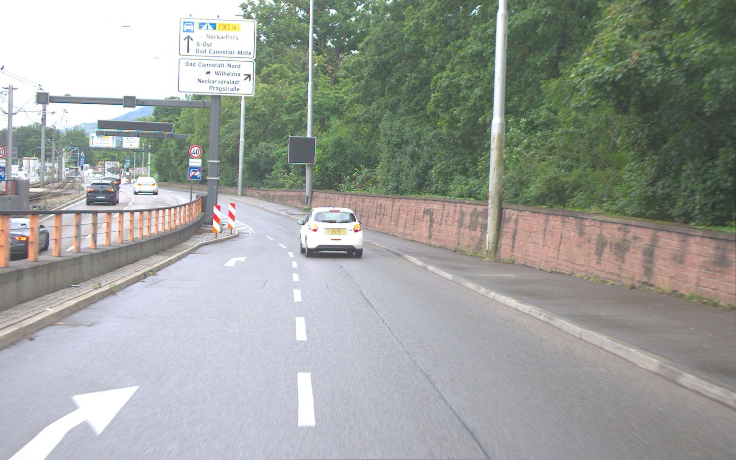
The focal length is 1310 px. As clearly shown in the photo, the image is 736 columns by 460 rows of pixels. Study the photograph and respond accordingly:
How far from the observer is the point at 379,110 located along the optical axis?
74539 millimetres

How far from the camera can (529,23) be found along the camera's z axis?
43505mm

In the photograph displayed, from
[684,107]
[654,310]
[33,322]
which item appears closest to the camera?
[33,322]

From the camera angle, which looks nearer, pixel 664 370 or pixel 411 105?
pixel 664 370

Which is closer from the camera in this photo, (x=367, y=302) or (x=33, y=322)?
(x=33, y=322)

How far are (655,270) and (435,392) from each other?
1256cm

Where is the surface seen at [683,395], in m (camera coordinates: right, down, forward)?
(2.62, 1.39, 10.85)

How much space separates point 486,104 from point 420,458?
37538 mm

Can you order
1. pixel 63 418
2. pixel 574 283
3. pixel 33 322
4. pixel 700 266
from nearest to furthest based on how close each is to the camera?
1. pixel 63 418
2. pixel 33 322
3. pixel 700 266
4. pixel 574 283

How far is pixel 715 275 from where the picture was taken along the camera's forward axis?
1985 centimetres

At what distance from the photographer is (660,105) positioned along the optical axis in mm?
27232

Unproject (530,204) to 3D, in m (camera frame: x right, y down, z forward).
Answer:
(4.69, -0.60, 37.26)

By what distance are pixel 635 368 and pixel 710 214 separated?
1033cm

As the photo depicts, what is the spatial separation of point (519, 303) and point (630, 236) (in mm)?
5237

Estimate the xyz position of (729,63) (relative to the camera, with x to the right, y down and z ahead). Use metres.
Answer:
(5.42, -2.40, 19.55)

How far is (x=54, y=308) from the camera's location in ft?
55.8

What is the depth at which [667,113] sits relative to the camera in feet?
84.8

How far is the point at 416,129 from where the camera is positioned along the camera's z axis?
191 ft

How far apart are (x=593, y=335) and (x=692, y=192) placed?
9510mm

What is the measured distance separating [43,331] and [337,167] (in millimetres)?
63879

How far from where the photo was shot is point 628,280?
24.2 meters

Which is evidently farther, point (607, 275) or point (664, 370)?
point (607, 275)

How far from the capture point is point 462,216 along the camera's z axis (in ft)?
139
